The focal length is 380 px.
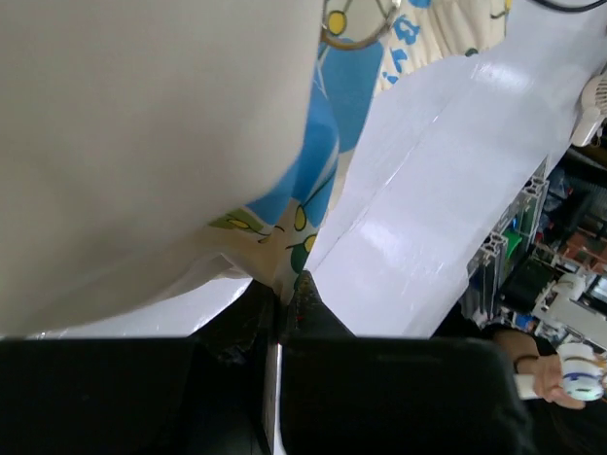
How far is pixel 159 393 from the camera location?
3.3cm

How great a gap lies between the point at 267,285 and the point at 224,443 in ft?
0.196

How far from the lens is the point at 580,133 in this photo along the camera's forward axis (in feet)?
2.113

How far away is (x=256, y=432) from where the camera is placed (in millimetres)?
71

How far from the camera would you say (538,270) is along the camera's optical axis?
0.775 meters

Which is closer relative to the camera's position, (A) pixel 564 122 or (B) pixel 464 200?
(B) pixel 464 200

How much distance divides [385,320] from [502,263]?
333 millimetres

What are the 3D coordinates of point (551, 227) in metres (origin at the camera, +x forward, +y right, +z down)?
(3.549, 2.317, -0.005)

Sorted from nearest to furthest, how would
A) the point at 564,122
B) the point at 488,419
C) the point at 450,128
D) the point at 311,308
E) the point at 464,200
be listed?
the point at 488,419
the point at 311,308
the point at 450,128
the point at 464,200
the point at 564,122

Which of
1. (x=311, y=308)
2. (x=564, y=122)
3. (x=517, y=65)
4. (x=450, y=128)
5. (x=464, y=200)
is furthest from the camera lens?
(x=564, y=122)

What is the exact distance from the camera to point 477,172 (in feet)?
1.416

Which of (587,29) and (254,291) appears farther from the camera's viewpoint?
(587,29)

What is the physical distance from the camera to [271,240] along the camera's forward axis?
116 mm

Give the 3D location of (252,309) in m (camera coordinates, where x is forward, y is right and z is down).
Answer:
(0.098, -0.013, 0.021)

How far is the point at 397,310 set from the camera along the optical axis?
46.3 cm

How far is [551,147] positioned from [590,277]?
413.8 cm

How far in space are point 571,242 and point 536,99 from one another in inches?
165.38

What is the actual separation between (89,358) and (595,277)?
4.826 m

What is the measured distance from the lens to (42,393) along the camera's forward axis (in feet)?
0.102

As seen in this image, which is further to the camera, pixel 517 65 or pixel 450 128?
pixel 517 65

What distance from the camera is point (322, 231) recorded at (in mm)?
263

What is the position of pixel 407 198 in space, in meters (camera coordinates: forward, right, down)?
(0.337, 0.091, -0.025)

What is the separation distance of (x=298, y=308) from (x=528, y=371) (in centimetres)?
68.4
